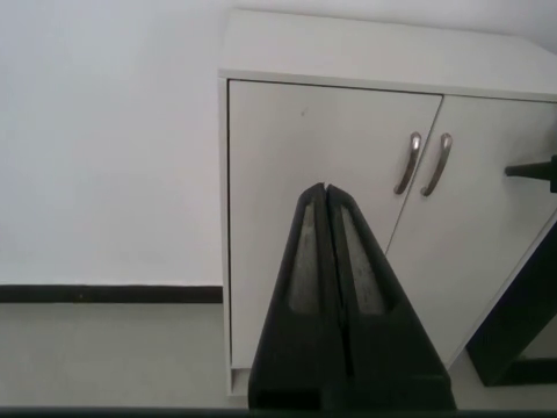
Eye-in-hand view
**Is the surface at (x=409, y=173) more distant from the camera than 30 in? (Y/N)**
N

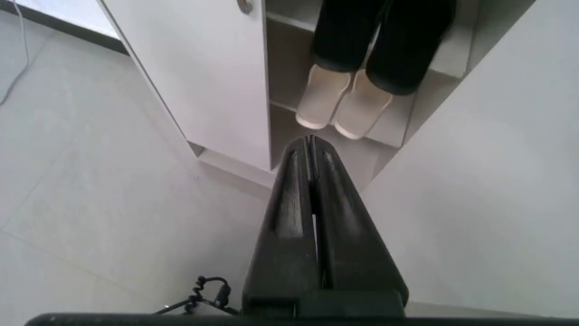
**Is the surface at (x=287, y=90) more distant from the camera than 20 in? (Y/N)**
Y

